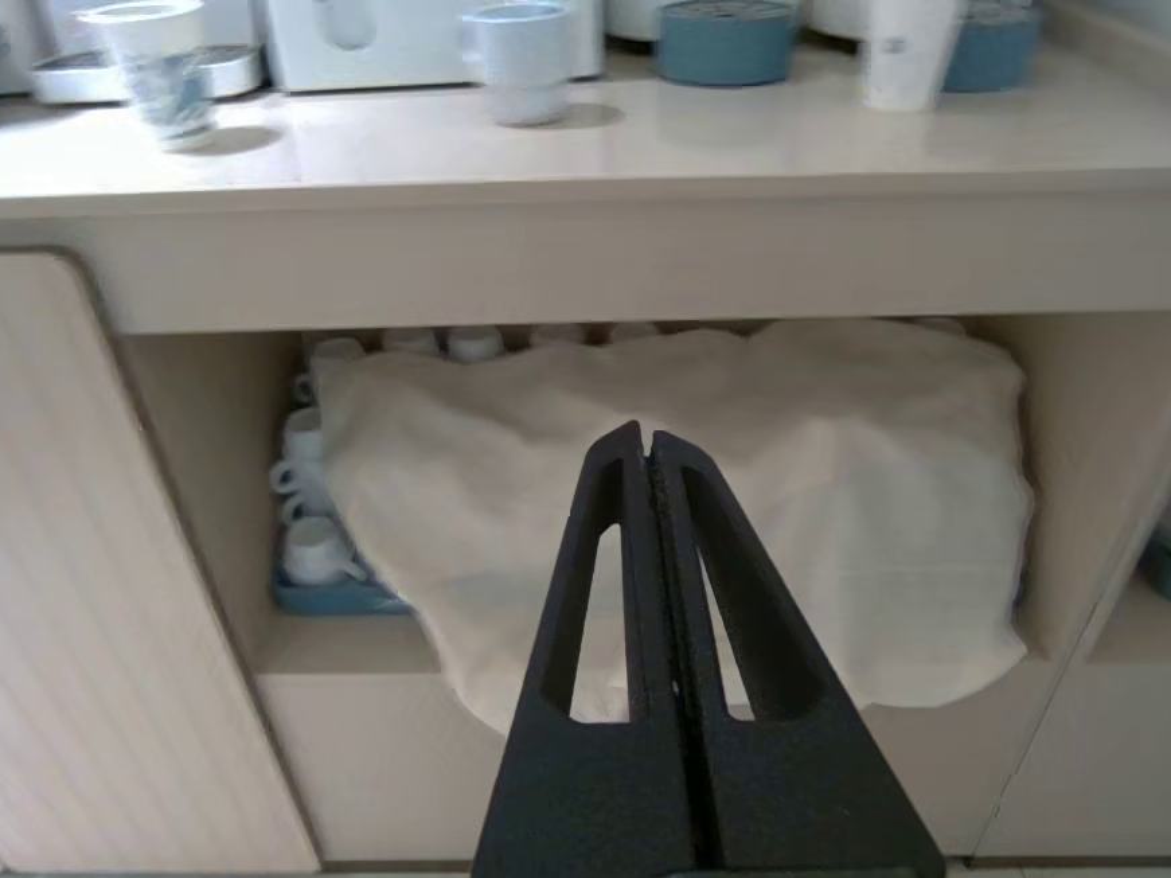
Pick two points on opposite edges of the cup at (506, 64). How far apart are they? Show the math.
Actual size ≈ 7.7 cm
Endpoints: (468, 64), (572, 64)
Apparent size = 572 - 468 = 104 px
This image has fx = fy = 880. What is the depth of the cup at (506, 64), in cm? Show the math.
Depth = focal length * actual size / apparent size = 880 * 7.7 / 104 = 65.2 cm
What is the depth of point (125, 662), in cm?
85.5
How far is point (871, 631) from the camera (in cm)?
86.3
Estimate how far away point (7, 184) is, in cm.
60.2
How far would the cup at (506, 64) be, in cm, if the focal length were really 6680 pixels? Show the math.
Depth = focal length * actual size / apparent size = 6680 * 7.7 / 104 = 494.6 cm
